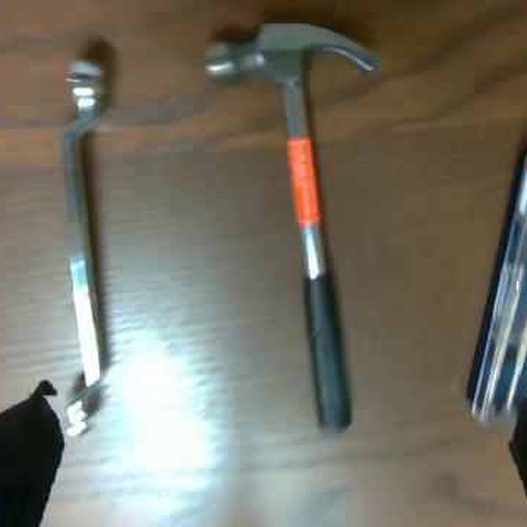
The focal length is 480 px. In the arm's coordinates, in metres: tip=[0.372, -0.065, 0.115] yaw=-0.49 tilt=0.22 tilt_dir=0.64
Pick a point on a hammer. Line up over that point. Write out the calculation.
Hammer: pixel (275, 56)
Spot straight below the gripper: (257, 272)
Gap right in the picture ≈ 0.007 m
Gap up in the picture ≈ 0.092 m
Picture right, in the arm's axes = (cos(yaw), sin(yaw)) = (cos(-0.49), sin(-0.49)) = (0.882, -0.471)
Picture up, in the arm's axes = (-sin(yaw), cos(yaw)) = (0.471, 0.882)
Move = gap right × picture right + gap up × picture up = 0.007 × (0.882, -0.471) + 0.092 × (0.471, 0.882) = (0.050, 0.078) m
Goal = tip + move = (0.372, -0.065) + (0.050, 0.078) = (0.422, 0.013) m
Distance to move = √(0.050² + 0.078²) = 0.093 m
Lined up to begin with (within 0.02 m)? 0.093 ≥ 0.02, so no
